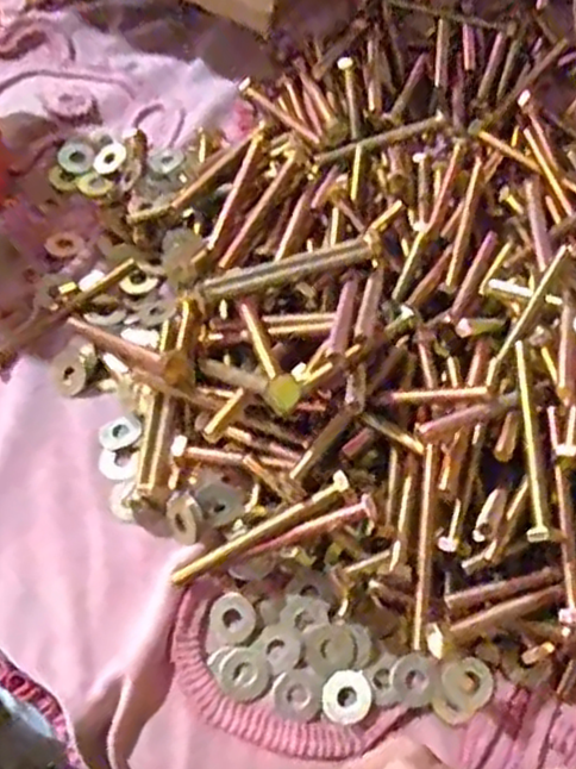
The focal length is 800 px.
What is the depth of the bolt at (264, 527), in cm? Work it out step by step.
Opposite edges: (176, 584), (348, 480)
Real size ≈ 10.2 cm
Size in the image = √((348 − 176)² + (584 − 480)²) = 201 px
Distance = focal length × real size ÷ size in the image = 800 × 10.2 ÷ 201 = 40.6 cm
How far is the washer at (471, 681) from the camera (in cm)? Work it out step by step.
Opposite edges: (468, 657), (468, 713)
Real size ≈ 2.9 cm
Size in the image = 713 − 657 = 56 px
Distance = focal length × real size ÷ size in the image = 800 × 2.9 ÷ 56 = 41.4 cm
